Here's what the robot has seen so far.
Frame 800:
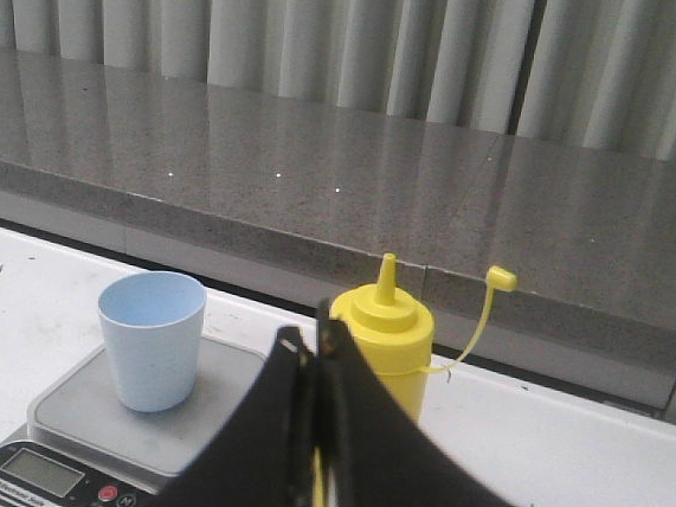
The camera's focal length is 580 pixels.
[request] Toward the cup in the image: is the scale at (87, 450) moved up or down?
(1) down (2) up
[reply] 2
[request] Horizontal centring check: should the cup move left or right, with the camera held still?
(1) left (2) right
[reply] 2
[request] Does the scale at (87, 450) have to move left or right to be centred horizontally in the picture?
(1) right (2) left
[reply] 1
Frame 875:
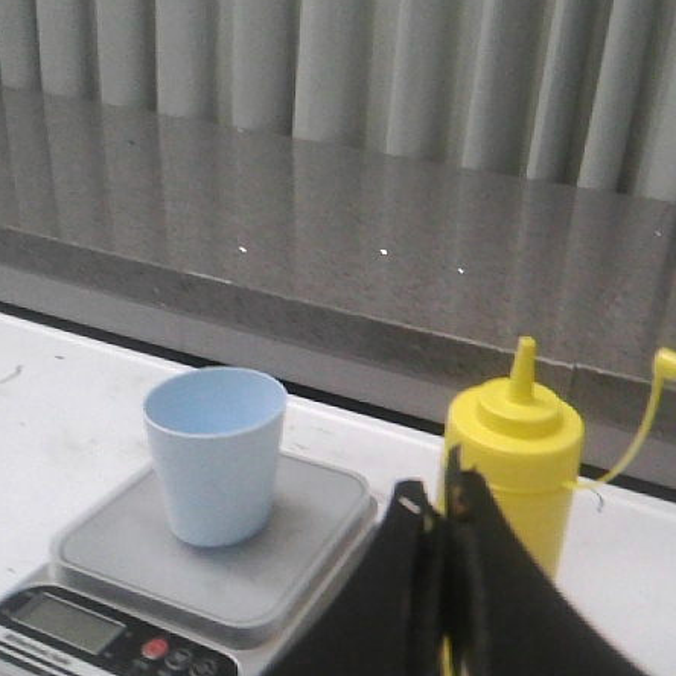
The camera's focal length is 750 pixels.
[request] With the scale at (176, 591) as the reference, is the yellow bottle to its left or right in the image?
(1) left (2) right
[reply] 2
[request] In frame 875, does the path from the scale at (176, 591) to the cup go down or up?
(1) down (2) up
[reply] 2
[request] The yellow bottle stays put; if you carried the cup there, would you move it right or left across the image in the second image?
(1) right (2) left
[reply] 1
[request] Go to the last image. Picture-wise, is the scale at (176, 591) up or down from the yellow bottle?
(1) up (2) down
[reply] 2
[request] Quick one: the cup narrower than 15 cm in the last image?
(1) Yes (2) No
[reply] 1
